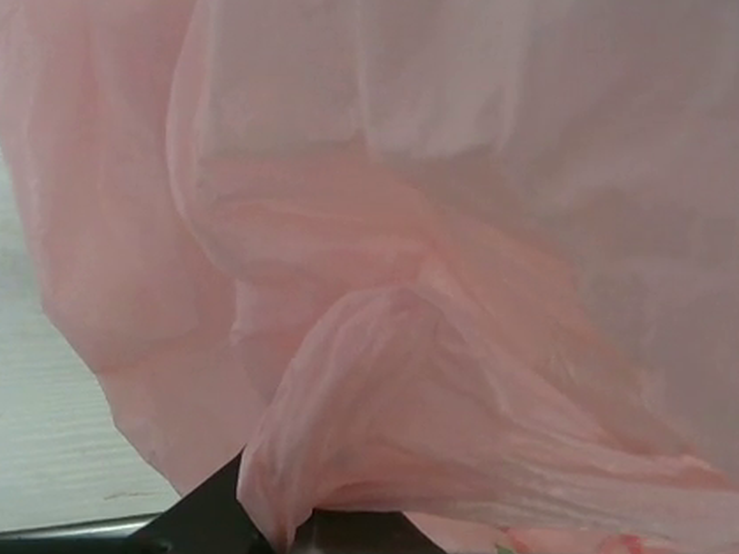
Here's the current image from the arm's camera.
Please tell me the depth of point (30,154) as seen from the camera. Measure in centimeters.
18.2 centimeters
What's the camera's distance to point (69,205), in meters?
0.188 meters
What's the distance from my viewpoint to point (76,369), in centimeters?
21.4 centimeters
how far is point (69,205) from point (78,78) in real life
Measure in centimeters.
3.4 centimeters
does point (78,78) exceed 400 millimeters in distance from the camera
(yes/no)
no
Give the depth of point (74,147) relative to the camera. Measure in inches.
7.2 inches
